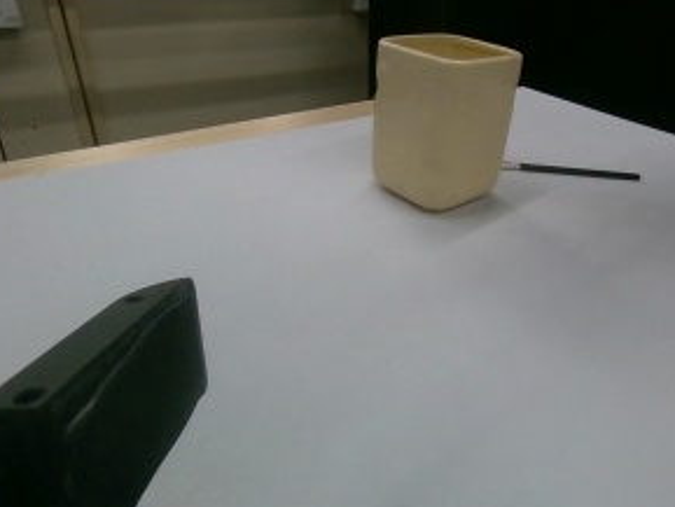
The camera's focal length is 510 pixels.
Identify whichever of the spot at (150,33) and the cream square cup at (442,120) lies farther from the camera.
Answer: the spot at (150,33)
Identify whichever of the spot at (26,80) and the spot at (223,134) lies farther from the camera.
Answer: the spot at (26,80)
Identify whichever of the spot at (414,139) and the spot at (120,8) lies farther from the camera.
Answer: the spot at (120,8)
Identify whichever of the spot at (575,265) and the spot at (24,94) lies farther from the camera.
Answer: the spot at (24,94)
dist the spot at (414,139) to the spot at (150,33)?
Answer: 129.9 cm
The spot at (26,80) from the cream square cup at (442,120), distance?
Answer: 129.0 cm
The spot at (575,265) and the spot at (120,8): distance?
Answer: 139.0 cm
